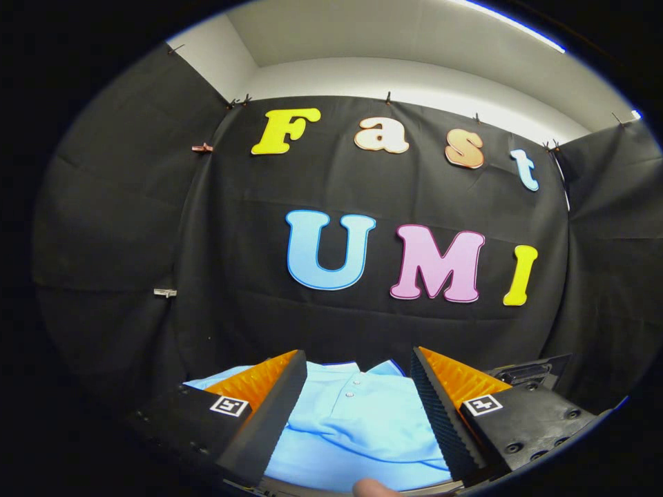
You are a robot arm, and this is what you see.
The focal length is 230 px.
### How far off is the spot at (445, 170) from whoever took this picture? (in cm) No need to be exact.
83 centimeters

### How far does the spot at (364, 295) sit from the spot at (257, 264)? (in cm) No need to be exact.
43 centimeters

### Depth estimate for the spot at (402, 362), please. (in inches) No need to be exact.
31 inches

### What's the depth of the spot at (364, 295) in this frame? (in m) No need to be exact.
0.82 meters

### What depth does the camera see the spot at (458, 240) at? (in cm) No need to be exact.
80 centimeters

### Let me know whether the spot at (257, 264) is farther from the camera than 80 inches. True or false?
False

